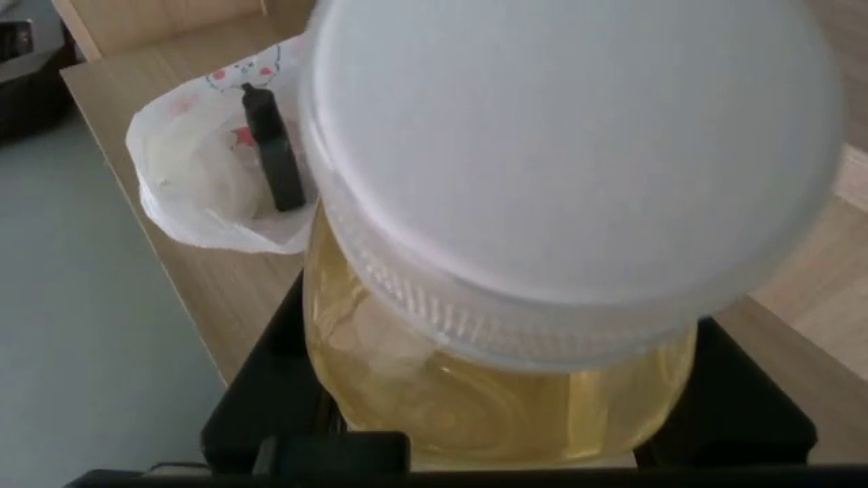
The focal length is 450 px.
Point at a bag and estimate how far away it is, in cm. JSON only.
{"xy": [204, 183], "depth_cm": 46.9}
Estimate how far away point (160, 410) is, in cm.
101.6
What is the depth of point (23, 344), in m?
1.087
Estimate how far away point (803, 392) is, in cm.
40.1
